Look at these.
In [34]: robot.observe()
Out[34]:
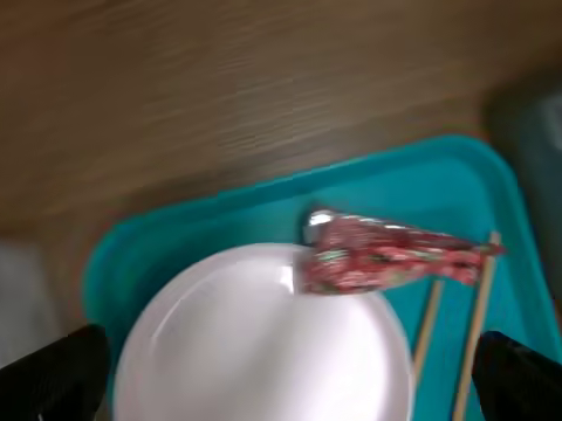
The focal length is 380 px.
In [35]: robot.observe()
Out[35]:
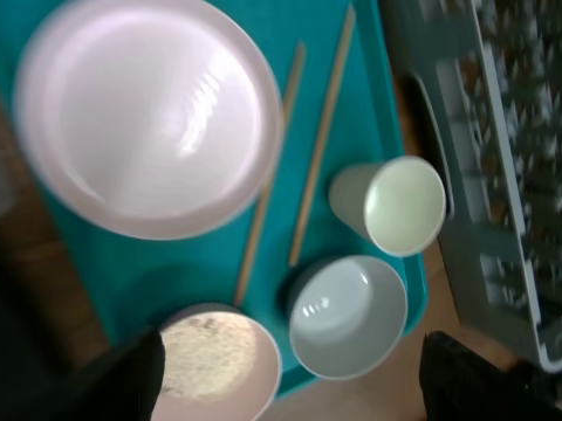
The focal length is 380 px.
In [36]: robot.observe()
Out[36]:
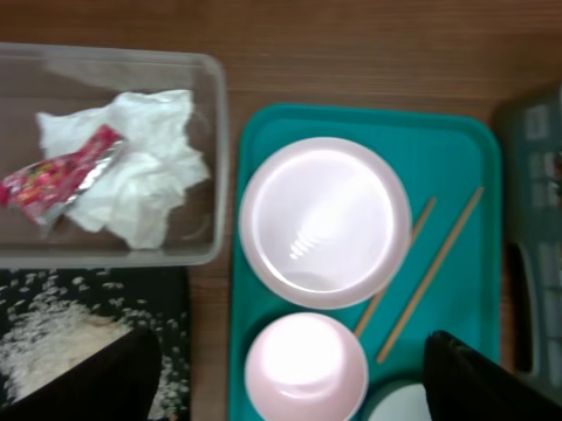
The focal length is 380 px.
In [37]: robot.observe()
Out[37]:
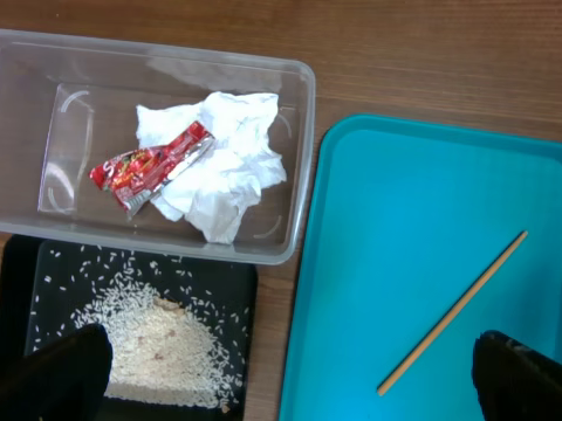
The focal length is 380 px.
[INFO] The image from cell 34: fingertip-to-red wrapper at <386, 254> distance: 150 millimetres
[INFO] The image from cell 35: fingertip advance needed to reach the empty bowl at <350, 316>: 238 millimetres
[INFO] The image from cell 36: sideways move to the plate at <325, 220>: right 35 millimetres
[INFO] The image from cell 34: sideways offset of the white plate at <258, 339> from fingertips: left 24 millimetres
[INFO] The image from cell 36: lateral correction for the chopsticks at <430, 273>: right
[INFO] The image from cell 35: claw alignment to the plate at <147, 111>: left 116 millimetres; up 12 millimetres
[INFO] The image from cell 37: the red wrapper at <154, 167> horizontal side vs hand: left
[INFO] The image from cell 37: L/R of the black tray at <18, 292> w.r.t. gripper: left
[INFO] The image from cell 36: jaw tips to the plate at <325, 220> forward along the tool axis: 312 millimetres
